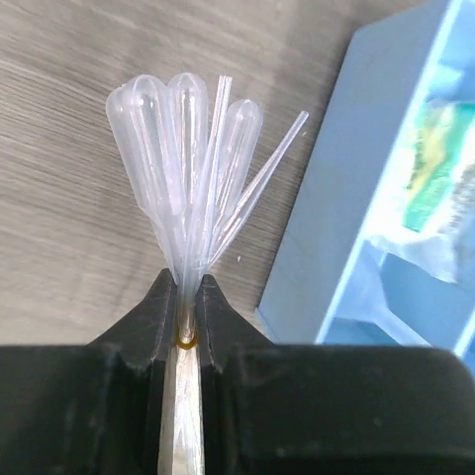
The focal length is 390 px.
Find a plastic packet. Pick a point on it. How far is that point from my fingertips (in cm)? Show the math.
Where the fingertips would meet: at (187, 284), depth: about 14.9 cm
Plastic packet: at (451, 160), depth: about 18.3 cm
Ahead = object depth - fingertip depth = 18.3 - 14.9 = 3.4 cm
Right of the fingertips: about 12.5 cm
Down from the fingertips: about -5.4 cm
Straight-line distance = sqrt(ahead^2 + right^2 + down^2) = sqrt(3.4^2 + 12.5^2 + (-5.4)^2) = 14.0 cm
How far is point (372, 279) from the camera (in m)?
0.24
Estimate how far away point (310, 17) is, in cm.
19.1
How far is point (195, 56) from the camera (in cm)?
18.7
